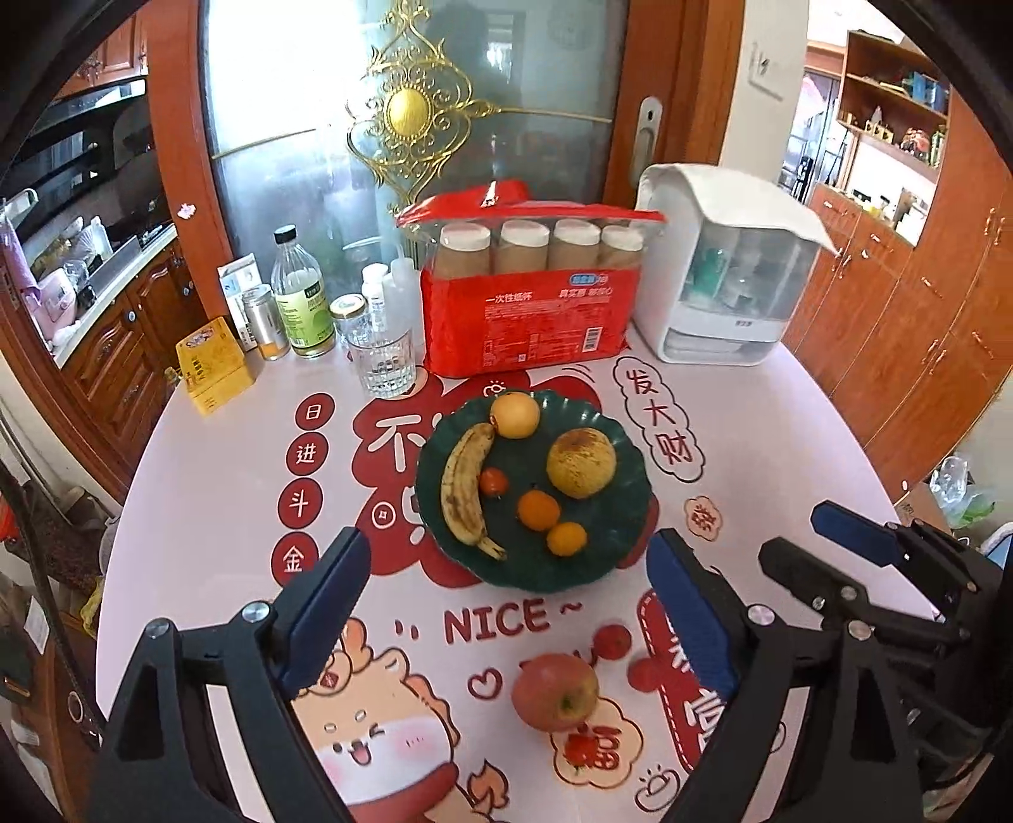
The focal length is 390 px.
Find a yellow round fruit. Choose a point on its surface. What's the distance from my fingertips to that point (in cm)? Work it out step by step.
Where the fingertips would meet: pixel (503, 530), depth ~ 13.1 cm
Yellow round fruit: pixel (515, 414), depth ~ 40.0 cm
Ahead = object depth - fingertip depth = 40.0 - 13.1 = 26.9 cm
Right of the fingertips ~ 1.2 cm
Down from the fingertips ~ -4.9 cm
Straight-line distance = sqrt(ahead**2 + right**2 + down**2) = sqrt(26.9**2 + 1.2**2 + (-4.9)**2) = 27.4 cm
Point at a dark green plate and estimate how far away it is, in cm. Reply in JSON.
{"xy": [608, 544], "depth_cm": 34.1}
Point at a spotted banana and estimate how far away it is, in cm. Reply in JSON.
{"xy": [466, 484], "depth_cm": 35.2}
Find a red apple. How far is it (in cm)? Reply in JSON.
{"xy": [556, 692], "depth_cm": 22.3}
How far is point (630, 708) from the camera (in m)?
0.254
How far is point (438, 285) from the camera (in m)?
0.384
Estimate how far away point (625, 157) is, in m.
0.452
